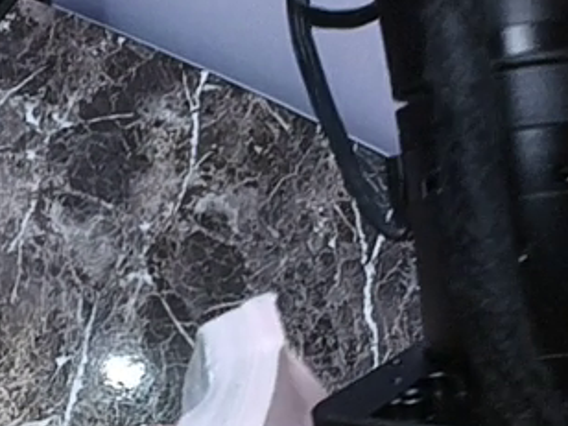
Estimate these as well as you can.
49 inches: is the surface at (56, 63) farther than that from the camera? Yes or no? no
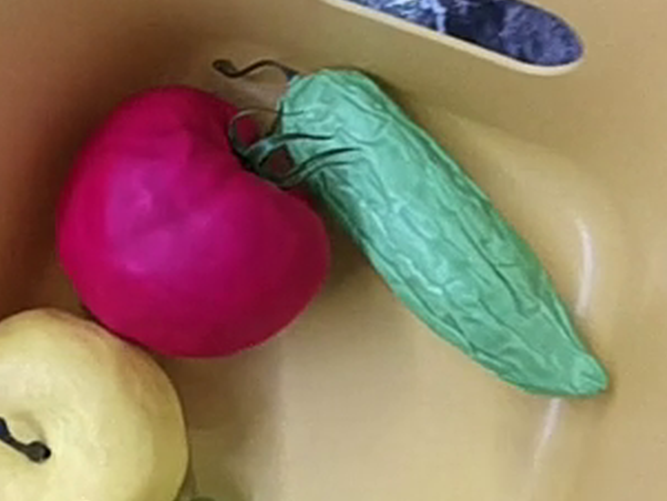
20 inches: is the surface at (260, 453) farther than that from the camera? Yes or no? no
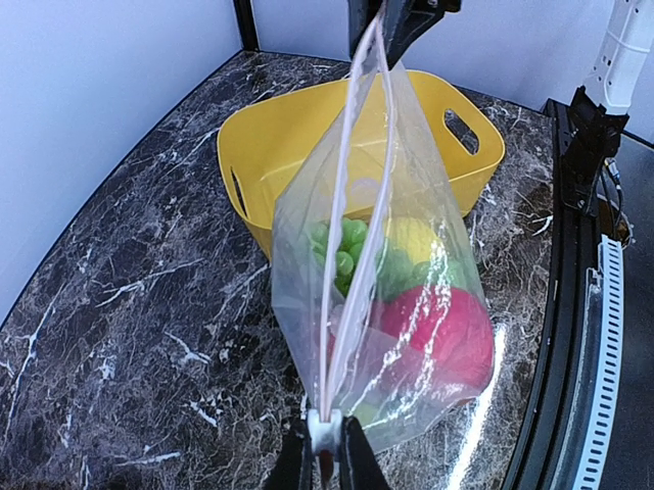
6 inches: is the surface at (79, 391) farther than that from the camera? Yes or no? yes
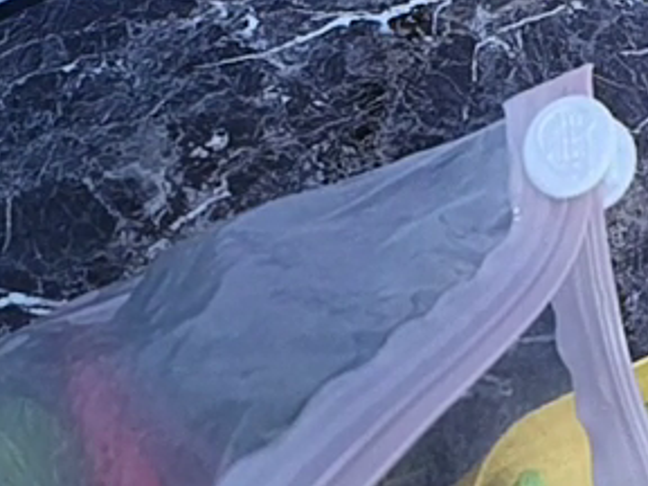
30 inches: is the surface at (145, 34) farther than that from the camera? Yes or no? no
